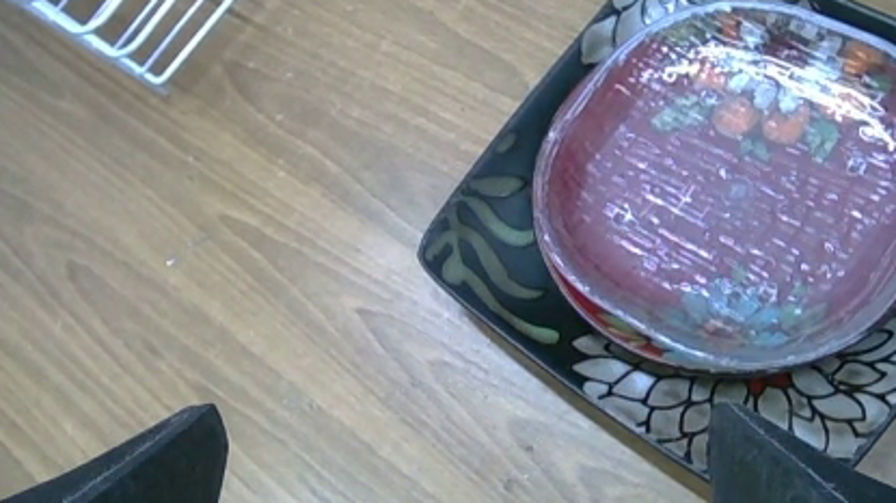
Question: Work out how far left or right the red plate at (739, 158) is from the claw. [cm] A rough figure will do.
Answer: right by 10

Question: The gripper must shift which way to line up with the black square floral plate at (512, 242), left or right?
Answer: right

Question: what's the forward distance to the red plate at (739, 158) from the fingertips along the gripper's axis
[cm] A rough figure will do.
Answer: 18

Question: How far to go forward till I'm level with the black square floral plate at (512, 242) in cm? A rough figure will do.
Answer: 17

